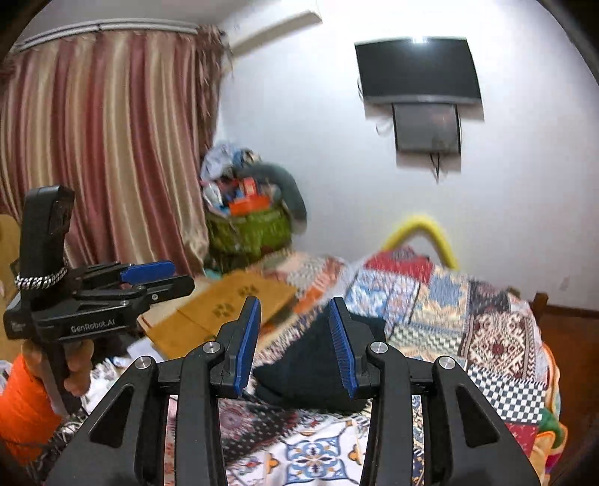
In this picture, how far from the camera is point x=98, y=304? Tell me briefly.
4 in.
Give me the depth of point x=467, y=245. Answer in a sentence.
I'd estimate 45 in.
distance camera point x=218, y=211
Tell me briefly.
Roughly 63 in.
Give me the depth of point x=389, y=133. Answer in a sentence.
The camera is 47 in from point x=389, y=133.
